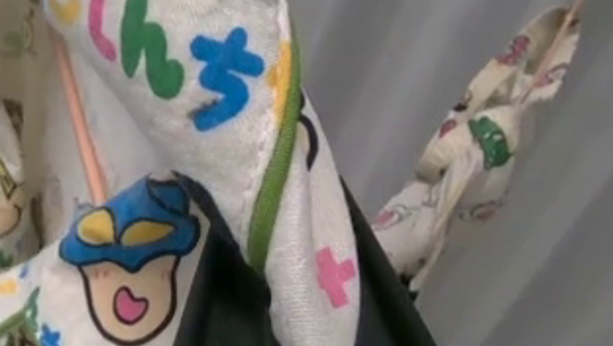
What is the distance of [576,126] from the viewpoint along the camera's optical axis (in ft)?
3.921

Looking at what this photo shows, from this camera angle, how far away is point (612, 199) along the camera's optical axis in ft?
3.867

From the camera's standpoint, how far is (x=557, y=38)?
56.5 cm

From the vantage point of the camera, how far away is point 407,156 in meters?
1.446

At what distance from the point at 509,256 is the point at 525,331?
0.162 meters

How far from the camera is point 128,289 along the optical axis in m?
0.145

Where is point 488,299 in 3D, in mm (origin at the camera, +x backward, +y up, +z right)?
(-1428, -275, 385)

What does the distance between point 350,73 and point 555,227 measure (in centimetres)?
54.4

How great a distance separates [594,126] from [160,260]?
1.155 m

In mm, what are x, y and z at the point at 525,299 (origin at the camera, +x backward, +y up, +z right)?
(-1361, -261, 441)

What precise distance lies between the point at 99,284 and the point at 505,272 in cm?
132.8

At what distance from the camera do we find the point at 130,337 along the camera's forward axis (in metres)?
0.143

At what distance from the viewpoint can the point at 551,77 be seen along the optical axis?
1.773 ft

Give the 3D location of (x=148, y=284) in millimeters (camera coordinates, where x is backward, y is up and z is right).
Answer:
(-145, -26, -37)

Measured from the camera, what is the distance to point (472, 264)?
142.9cm

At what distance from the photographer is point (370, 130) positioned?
150.6cm
